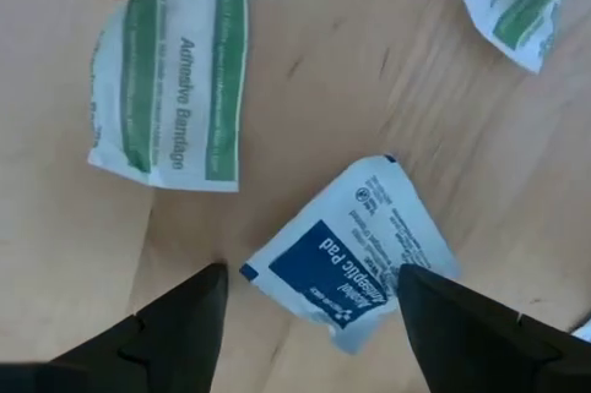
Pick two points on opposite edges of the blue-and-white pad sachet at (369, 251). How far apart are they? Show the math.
True size ≈ 4.0 cm
Edge pixels: (298, 315), (422, 204)
Size in pixels = √((422 - 298)² + (315 - 204)²) = 166 px
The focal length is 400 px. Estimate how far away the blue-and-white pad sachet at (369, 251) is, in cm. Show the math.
Distance = focal length × true size / size in pixels = 400 × 4.0 / 166 = 9.6 cm
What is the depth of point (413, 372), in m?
0.121
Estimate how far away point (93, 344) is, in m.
0.064
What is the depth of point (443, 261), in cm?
10.2
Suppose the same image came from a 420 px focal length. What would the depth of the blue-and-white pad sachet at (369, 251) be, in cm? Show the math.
Distance = focal length × true size / size in pixels = 420 × 4.0 / 166 = 10.1 cm
